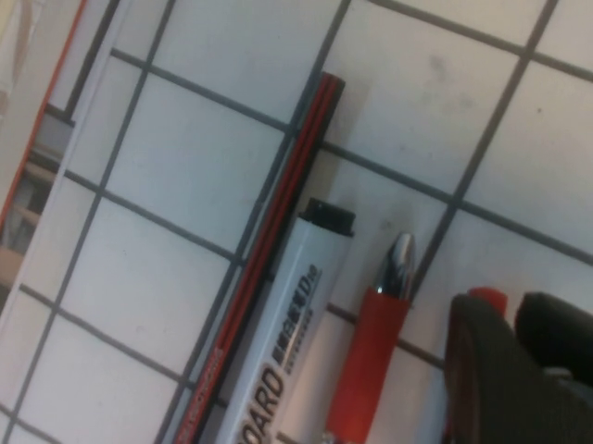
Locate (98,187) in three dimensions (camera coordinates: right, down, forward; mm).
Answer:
(-62, -14, 185)

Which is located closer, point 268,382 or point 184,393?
point 268,382

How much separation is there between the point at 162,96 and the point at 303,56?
0.047 meters

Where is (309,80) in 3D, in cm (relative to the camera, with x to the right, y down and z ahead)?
(0.6, -4.3, 16.3)

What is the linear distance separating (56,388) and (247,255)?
8.1 cm

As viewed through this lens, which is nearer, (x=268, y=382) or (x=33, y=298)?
(x=268, y=382)

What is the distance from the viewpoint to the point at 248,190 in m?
0.169

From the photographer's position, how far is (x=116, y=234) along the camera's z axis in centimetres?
18.3

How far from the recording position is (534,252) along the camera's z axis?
14.6 centimetres

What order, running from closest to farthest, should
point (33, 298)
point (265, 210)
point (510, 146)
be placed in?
point (510, 146) → point (265, 210) → point (33, 298)

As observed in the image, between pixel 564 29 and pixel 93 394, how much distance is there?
17.6cm

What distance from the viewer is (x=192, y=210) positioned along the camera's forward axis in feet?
0.573

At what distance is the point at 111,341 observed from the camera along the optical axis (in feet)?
0.594

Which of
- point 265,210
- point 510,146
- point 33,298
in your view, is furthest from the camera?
point 33,298

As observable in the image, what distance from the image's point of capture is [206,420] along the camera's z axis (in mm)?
170

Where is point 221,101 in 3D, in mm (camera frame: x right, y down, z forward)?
(-20, -39, 171)

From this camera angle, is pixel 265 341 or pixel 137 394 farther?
pixel 137 394

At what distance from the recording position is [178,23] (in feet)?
0.575

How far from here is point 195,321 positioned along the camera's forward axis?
174 mm

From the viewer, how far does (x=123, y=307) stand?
182 millimetres

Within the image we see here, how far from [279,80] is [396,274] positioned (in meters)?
0.066

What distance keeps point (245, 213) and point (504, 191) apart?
0.073 m
